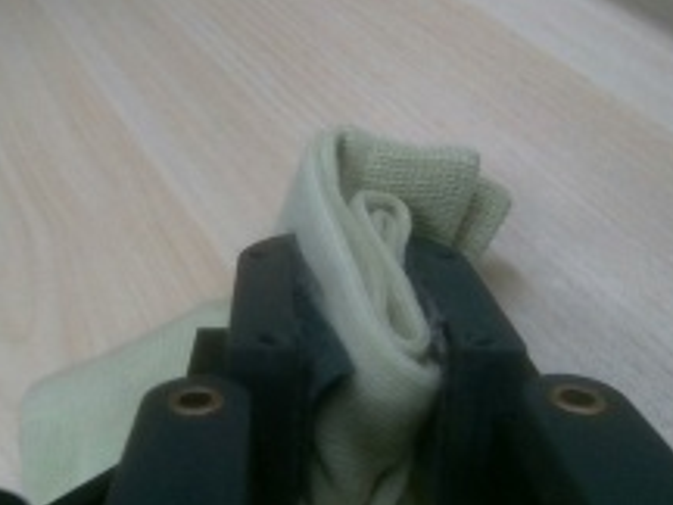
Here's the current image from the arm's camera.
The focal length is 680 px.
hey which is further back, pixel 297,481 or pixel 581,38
pixel 581,38
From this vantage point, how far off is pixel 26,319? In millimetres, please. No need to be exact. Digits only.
157
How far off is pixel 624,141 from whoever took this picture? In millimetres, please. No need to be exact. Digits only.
131
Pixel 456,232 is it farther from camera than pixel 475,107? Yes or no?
no
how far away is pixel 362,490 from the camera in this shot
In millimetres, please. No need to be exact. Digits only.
83
